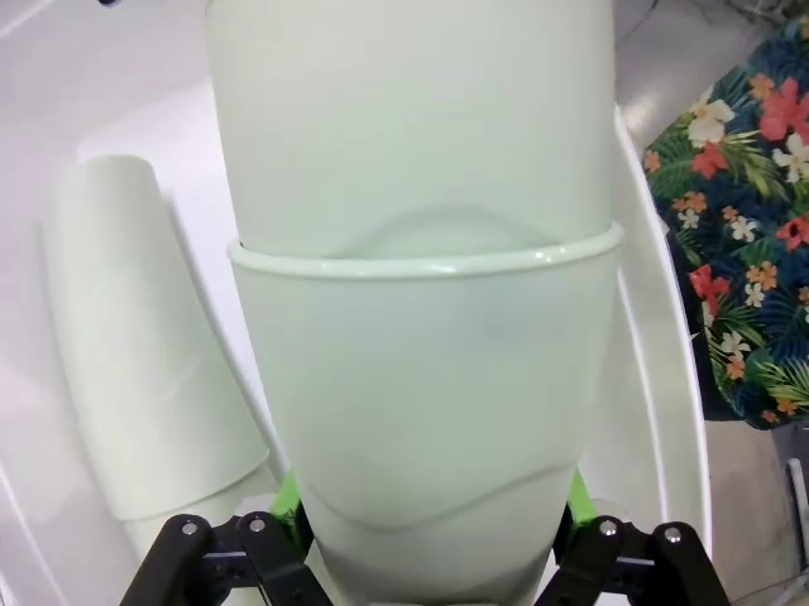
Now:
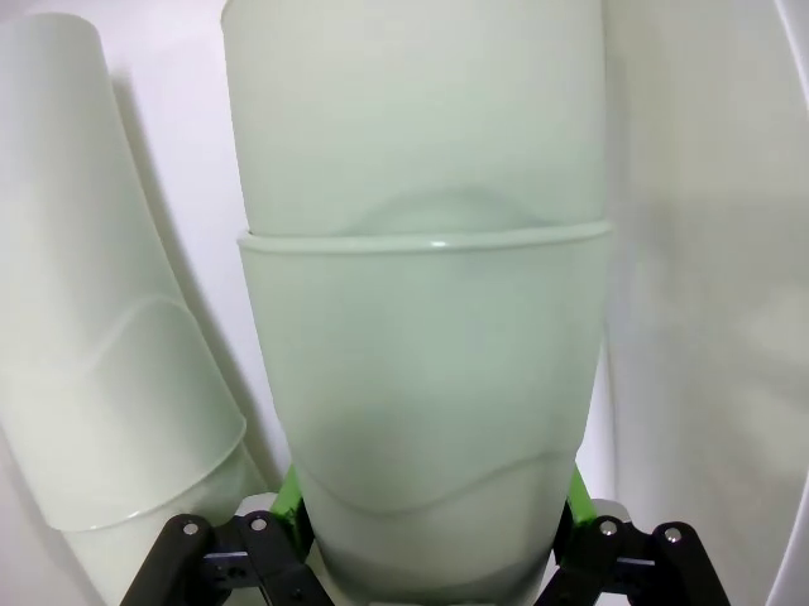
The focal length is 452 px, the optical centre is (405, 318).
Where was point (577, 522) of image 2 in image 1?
on the gripper
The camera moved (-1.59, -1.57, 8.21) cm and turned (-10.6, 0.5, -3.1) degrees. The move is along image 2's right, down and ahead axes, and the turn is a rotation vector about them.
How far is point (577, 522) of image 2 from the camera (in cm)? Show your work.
Same point in image 1: it moves with the camera, so can't triangulate
Depth by eye ≈ 9.2 cm
